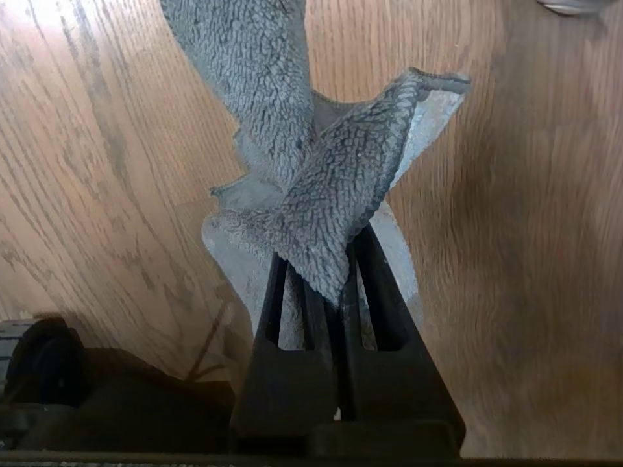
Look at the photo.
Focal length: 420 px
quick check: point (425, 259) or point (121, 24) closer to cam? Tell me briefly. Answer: Closer: point (121, 24)
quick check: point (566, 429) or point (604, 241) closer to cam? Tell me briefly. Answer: Closer: point (604, 241)
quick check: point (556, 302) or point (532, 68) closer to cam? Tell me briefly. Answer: Closer: point (532, 68)
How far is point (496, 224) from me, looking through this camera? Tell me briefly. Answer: 477 millimeters or so.
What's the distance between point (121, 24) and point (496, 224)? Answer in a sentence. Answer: They're about 435 millimeters apart.
